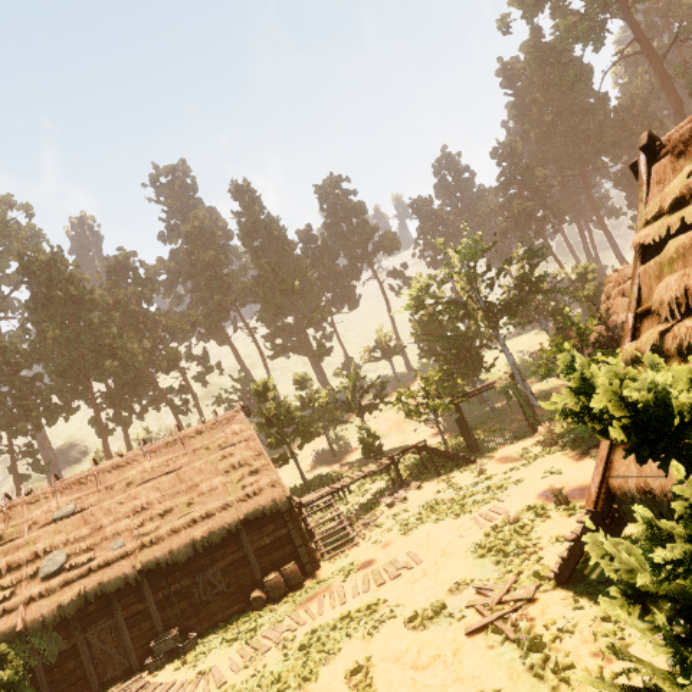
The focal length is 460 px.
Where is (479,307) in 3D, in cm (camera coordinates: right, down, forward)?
(980, -291, 3442)

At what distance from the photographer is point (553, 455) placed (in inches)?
834

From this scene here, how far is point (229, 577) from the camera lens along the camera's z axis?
18.5 m

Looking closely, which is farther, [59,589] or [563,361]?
[59,589]

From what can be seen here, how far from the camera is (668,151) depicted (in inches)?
314

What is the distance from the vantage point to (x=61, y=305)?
42356 mm

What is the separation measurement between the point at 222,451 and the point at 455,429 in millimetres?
22902

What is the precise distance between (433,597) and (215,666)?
7.30 metres

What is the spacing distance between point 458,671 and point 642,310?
26.9 feet

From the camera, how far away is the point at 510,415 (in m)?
34.8

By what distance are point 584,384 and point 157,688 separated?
1730 centimetres

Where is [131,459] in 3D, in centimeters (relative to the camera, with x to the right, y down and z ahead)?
(-1018, 535, 2146)

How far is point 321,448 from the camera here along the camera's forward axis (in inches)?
1907

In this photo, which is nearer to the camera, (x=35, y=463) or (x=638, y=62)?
(x=35, y=463)

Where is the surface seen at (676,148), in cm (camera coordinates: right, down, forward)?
(541, -325, 773)

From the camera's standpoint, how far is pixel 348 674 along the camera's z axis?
1125cm

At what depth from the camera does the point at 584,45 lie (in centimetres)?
4698

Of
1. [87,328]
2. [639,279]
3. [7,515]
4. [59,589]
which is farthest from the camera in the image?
[87,328]

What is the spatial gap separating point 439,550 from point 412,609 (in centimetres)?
307

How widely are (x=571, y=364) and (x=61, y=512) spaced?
22.0 m

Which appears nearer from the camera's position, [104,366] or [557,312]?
[557,312]

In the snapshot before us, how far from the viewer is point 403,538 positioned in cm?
1830

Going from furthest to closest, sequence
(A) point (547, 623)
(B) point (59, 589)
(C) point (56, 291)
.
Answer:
(C) point (56, 291), (B) point (59, 589), (A) point (547, 623)
